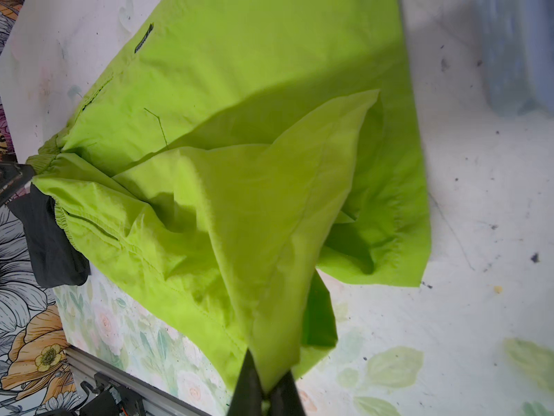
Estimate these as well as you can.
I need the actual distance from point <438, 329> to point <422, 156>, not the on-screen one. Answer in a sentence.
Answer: Measured point to point, point <438, 329> and point <422, 156> are 0.122 meters apart.
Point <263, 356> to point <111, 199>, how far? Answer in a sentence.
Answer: A string stretched from point <263, 356> to point <111, 199> would measure 0.290 meters.
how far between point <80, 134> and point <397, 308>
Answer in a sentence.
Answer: The estimated distance from point <397, 308> to point <80, 134> is 0.454 meters.
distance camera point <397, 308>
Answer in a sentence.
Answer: Point <397, 308> is at a depth of 0.190 meters.
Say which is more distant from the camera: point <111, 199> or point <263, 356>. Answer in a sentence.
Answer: Of point <111, 199> and point <263, 356>, the more distant from the viewpoint is point <111, 199>.
